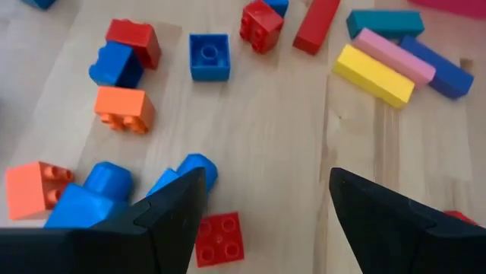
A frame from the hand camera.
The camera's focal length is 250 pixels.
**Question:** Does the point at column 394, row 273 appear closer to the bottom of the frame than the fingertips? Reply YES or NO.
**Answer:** YES

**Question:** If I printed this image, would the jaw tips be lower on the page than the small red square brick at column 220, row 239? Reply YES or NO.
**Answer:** NO

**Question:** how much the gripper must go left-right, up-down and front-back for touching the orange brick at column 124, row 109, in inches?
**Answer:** Left: 4 inches, up: 1 inch, forward: 3 inches

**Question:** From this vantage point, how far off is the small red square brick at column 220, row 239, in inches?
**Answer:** 6 inches

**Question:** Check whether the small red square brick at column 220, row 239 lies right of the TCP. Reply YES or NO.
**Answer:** NO

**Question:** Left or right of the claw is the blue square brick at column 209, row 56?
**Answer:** Left

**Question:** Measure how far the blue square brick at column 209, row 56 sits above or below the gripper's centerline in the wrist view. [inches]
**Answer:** Up: 2 inches

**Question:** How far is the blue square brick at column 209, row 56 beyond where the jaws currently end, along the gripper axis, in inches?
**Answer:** 5 inches

